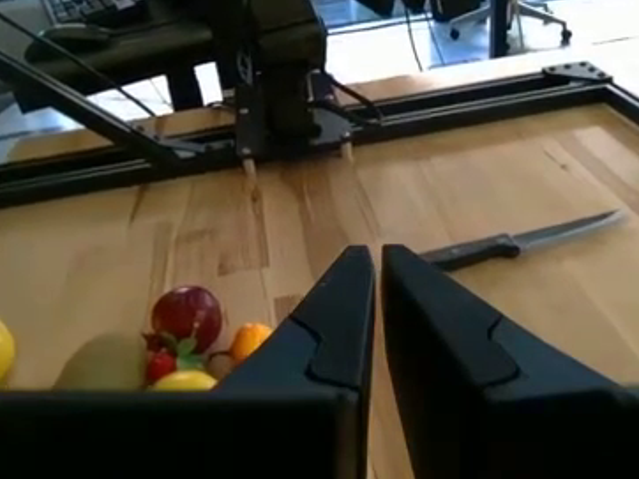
the dark red fruit at (186, 308) width across:
4.7 centimeters
the knife depth:
44.6 centimeters
